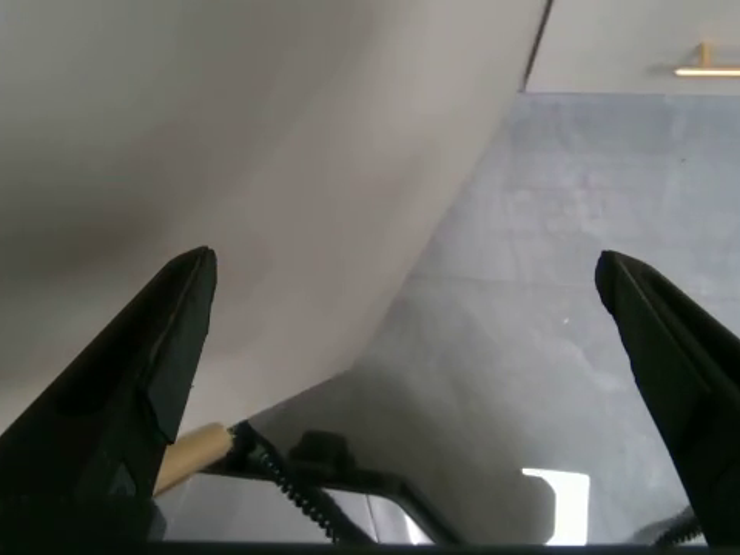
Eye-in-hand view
| sensor-to-spot at 470,401 distance | 0.680 m |
| the spot at 708,201 distance from lens | 0.648 m |
| estimated 3D distance, the spot at 577,201 to the spot at 457,255 | 0.175 m |
| d_depth(the spot at 566,111, the spot at 551,84) | 0.106 m |
| the spot at 577,201 depth (from camera) | 0.675 m |
| camera range to the spot at 457,255 | 0.699 m |
| depth at the spot at 367,440 | 0.709 m |
